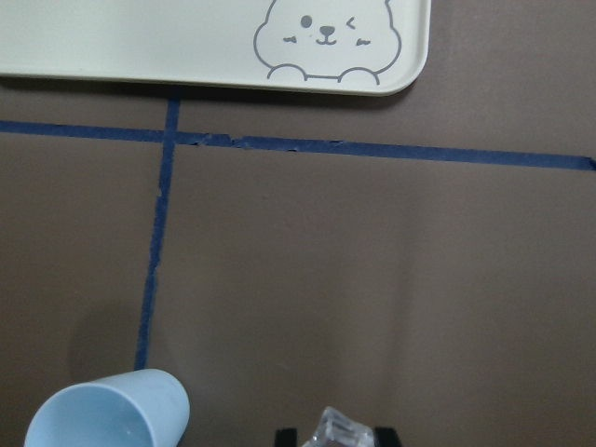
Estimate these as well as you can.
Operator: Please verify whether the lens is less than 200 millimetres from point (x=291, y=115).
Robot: no
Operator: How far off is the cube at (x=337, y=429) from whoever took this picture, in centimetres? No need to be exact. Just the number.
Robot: 21
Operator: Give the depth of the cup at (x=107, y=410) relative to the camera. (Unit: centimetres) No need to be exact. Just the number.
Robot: 29
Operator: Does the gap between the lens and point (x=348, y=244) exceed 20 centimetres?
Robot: yes
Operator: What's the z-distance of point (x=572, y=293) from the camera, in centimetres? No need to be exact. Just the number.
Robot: 30
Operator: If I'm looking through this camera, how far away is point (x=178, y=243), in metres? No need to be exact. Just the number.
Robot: 0.33
